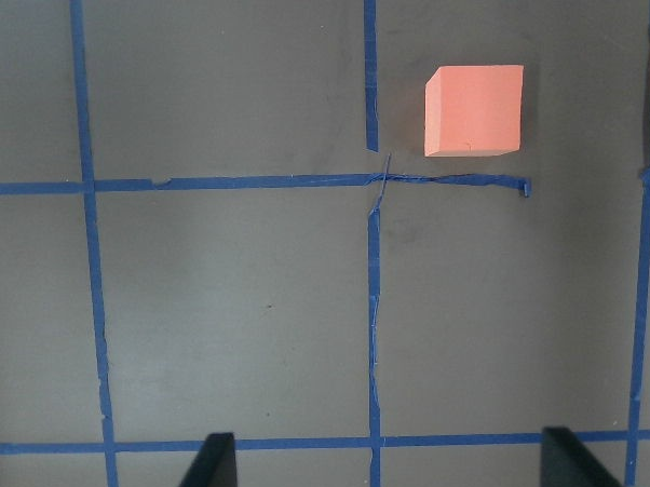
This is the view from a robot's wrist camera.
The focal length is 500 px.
The orange block sits 11 in from the gripper's fingertips.
